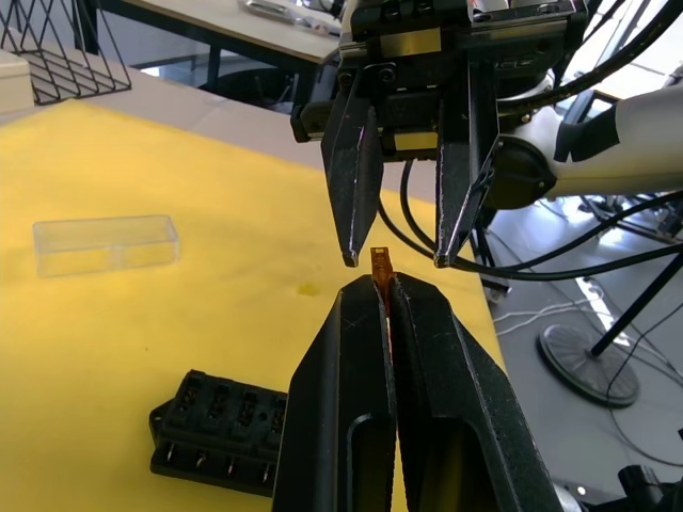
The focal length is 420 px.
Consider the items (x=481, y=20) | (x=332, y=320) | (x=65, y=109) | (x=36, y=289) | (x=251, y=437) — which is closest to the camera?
(x=332, y=320)

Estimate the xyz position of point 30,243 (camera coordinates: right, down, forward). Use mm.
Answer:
(-220, -7, 295)

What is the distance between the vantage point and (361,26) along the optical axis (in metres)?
0.14

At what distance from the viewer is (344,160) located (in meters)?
0.12

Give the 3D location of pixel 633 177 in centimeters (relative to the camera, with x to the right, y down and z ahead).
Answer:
(19.9, -5.2, 28.3)

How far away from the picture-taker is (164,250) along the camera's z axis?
1.046 feet

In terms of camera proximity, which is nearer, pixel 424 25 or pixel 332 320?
pixel 332 320

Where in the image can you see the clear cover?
(104, 243)

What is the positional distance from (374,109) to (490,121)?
0.04 meters

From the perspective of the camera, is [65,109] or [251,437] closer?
[251,437]

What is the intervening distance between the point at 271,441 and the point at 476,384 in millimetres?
164

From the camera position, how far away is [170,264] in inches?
12.48

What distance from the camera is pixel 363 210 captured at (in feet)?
0.40

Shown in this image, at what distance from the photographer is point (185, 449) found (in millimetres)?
198

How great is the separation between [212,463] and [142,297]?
0.435 feet

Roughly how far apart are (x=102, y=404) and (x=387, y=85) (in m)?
0.21

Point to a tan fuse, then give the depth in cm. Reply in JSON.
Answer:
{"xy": [380, 264], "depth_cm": 9.7}

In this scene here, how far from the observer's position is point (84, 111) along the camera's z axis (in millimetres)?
481

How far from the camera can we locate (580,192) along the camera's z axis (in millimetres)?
302
